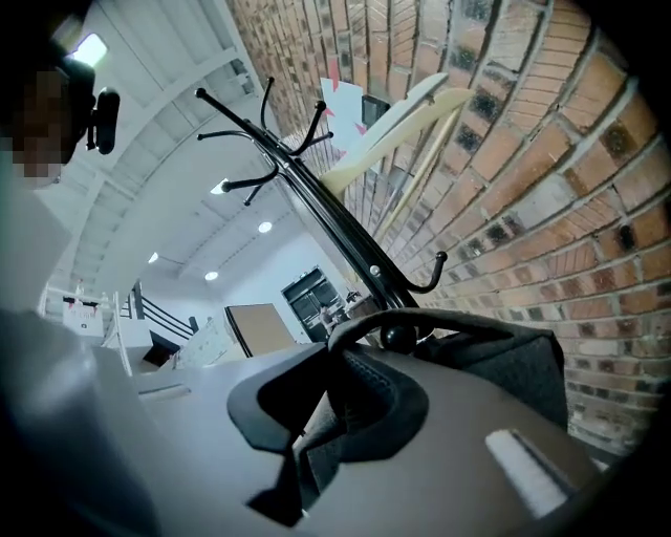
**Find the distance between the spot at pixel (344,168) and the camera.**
0.23 meters.

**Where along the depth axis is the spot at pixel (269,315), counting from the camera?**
2.13 meters.

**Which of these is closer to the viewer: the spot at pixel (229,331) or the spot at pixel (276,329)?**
The spot at pixel (229,331).

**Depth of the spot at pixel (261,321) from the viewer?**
1.89 meters.

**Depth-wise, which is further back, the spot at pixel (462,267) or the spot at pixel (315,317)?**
The spot at pixel (315,317).

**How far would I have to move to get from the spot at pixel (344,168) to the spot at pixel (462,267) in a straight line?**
0.47 meters.

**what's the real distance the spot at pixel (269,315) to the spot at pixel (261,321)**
0.24 meters.

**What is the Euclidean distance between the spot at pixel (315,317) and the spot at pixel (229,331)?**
3.91 meters.

